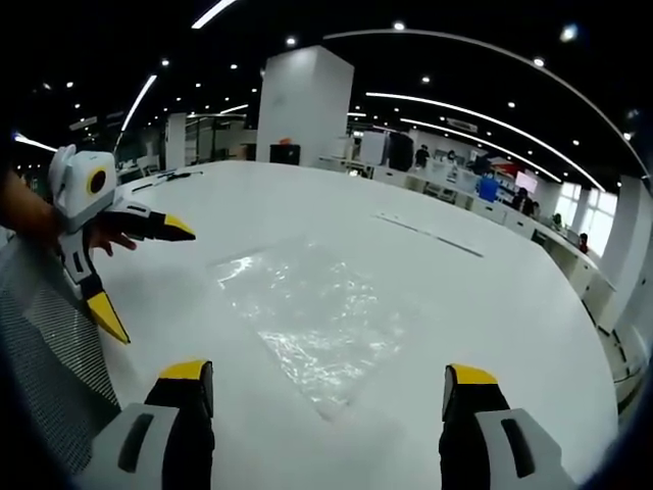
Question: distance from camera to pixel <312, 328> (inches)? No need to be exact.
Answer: 8 in

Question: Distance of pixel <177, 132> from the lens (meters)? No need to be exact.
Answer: 3.66 m

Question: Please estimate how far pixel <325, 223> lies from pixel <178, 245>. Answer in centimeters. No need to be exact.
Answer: 29 cm

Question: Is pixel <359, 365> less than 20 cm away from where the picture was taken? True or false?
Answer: True

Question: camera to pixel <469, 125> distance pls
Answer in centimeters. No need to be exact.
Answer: 337 cm

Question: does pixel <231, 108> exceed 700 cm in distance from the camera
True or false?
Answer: False

